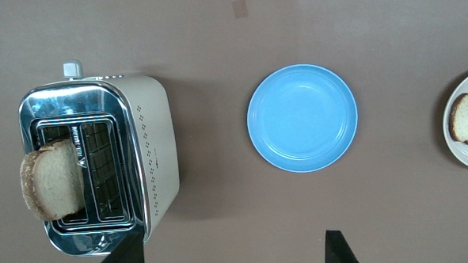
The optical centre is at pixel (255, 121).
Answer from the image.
Determine where the toaster lies with respect to the gripper's fingertips, reporting x, y, z in mm with camera axes x right, y forward, z up. (-172, 232, 66)
camera frame is x right, y forward, z up. where is the bread slice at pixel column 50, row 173, in mm? (-262, 387, -66)
